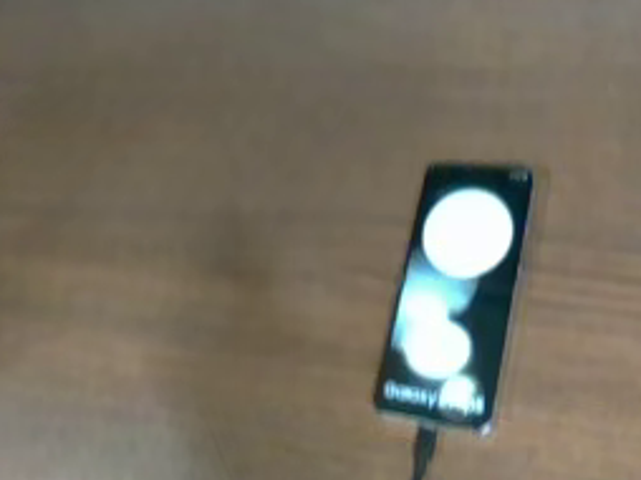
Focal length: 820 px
longest side of the phone: 165 mm
estimated width of the phone: 70 mm
lens-to-phone distance: 509 mm
